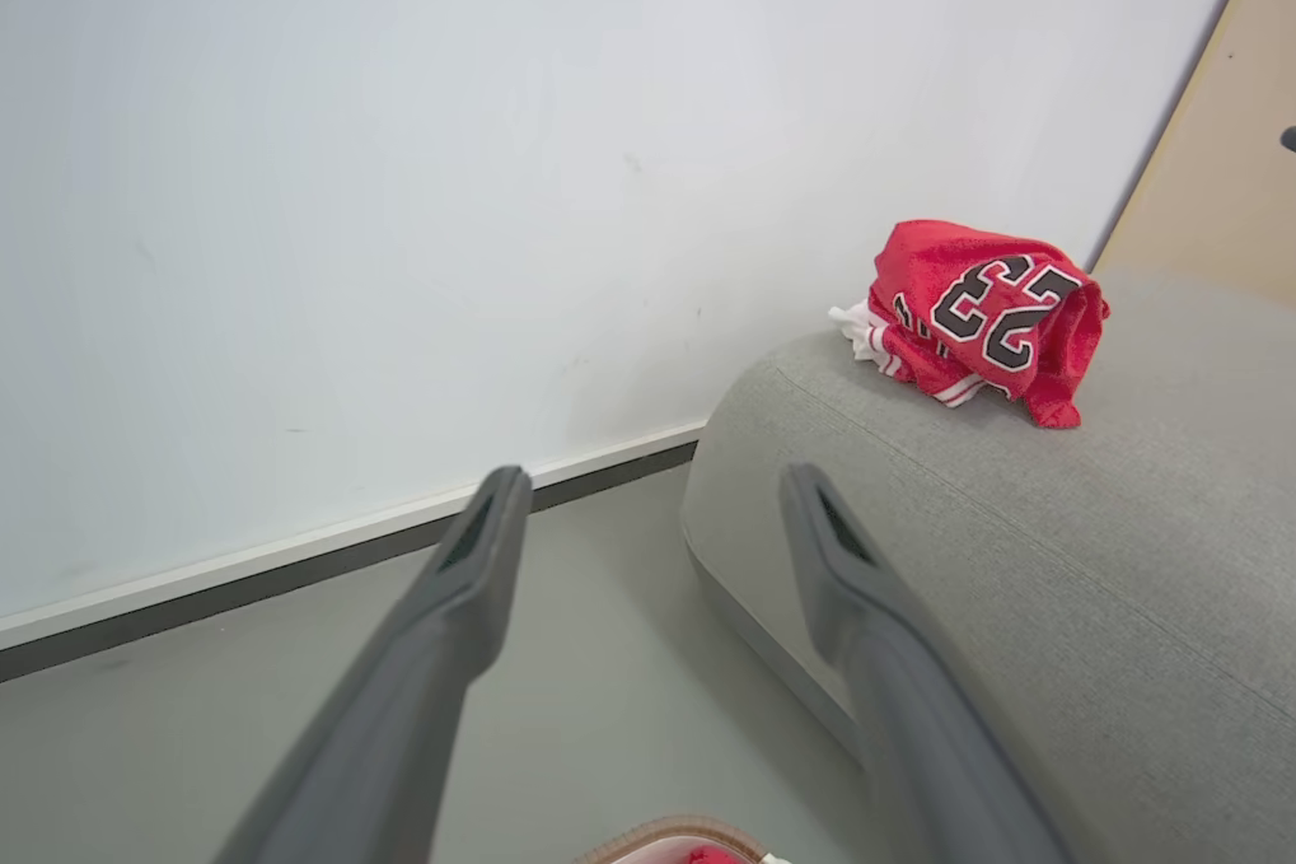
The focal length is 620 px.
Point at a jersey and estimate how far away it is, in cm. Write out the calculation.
Pixel: (986, 311)
Endpoints: (951, 406), (988, 232)
Span in pixels = sqrt((988 - 951)^2 + (406 - 232)^2) = 178 px
True span ≈ 13.3 cm
Depth = focal length * true span / span in pixels = 620 * 13.3 / 178 = 46.3 cm
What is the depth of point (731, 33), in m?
0.613
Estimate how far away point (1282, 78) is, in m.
1.028
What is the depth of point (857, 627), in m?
0.076
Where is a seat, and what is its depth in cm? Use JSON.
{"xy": [1163, 559], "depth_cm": 37.3}
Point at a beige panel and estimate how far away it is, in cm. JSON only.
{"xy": [1292, 75], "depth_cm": 101.6}
